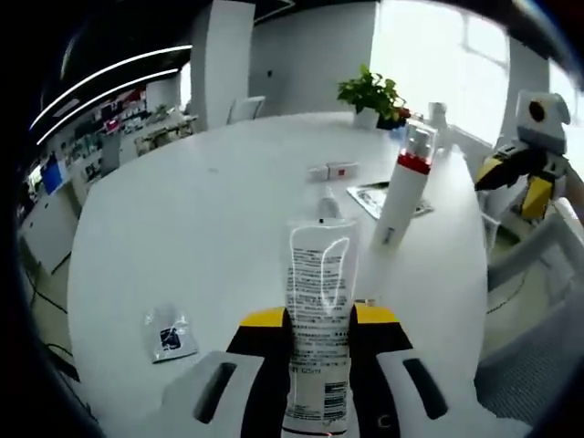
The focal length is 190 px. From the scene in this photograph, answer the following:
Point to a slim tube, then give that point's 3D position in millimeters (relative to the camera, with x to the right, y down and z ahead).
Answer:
(341,171), at (64, -113, 392)

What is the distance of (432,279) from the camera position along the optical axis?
0.685 ft

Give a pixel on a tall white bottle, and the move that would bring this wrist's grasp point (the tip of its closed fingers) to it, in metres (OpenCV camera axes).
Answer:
(399, 197), offset (0.097, -0.080, 0.067)

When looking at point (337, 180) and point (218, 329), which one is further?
point (337, 180)

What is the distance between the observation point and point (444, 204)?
0.363m

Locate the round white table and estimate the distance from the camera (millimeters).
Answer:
(210, 227), 260 millimeters

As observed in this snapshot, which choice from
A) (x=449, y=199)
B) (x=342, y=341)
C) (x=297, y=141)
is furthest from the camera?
(x=297, y=141)

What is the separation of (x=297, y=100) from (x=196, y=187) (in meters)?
2.725

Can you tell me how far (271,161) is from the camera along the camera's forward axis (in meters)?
0.457

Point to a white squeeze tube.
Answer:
[318, 282]

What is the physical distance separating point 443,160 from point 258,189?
31.53 inches

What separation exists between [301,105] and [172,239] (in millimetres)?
2839

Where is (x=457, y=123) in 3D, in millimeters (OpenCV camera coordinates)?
(1678, -1162, 1513)

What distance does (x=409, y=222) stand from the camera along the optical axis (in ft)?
0.681

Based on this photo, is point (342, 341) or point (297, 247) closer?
point (342, 341)

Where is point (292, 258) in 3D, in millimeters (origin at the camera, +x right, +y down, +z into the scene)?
(-13, 23, 129)

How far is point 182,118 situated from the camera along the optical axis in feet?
6.010

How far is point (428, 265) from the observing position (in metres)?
0.226

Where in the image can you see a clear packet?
(170, 333)

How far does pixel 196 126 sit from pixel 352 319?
3.052m

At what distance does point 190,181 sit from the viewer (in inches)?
14.68

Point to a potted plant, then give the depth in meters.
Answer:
(371, 91), 0.801 meters

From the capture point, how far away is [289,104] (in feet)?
8.287
